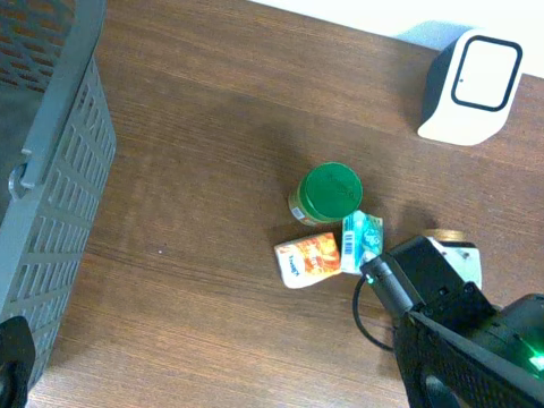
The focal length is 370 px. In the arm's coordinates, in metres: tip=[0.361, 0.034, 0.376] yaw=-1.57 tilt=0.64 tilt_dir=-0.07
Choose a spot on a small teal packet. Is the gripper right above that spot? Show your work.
Small teal packet: at (360, 236)
Where the gripper would land: (202, 286)
Offset right in the image ≈ 0.196 m
Offset up in the image ≈ 0.063 m
Image right, in the arm's axes = (cos(yaw), sin(yaw)) = (cos(-1.57), sin(-1.57)) = (0.001, -1.000)
Image up, in the arm's axes = (-sin(yaw), cos(yaw)) = (1.000, 0.001)
Move = offset right × image right + offset up × image up = 0.196 × (0.001, -1.000) + 0.063 × (1.000, 0.001) = (0.063, -0.196) m
Target = tip + move = (0.361, 0.034) + (0.063, -0.196) = (0.424, -0.162) m
Length of the move = √(0.063² + (-0.196)²) = 0.206 m
Lined up (within 0.02 m)? 0.206 ≥ 0.02, so no
